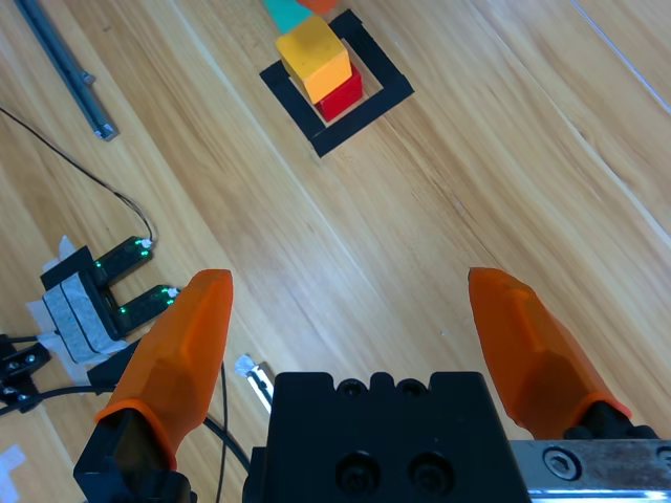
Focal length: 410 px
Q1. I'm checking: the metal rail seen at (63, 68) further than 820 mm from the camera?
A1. no

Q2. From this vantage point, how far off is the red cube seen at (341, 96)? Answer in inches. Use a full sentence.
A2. The camera is separated from the red cube seen at (341, 96) by 13.5 in.

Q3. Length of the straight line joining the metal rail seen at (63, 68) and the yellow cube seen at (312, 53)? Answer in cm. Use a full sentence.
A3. The 3D distance between the metal rail seen at (63, 68) and the yellow cube seen at (312, 53) comes to 26.3 cm.

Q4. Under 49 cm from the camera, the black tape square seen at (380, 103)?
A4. yes

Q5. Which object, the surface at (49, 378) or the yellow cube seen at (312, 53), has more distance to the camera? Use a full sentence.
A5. Comparing the yellow cube seen at (312, 53) and the surface at (49, 378), the more distant object is the surface at (49, 378).

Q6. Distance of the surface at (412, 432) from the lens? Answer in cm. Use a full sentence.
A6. From the lens, the surface at (412, 432) is about 7.1 cm away.

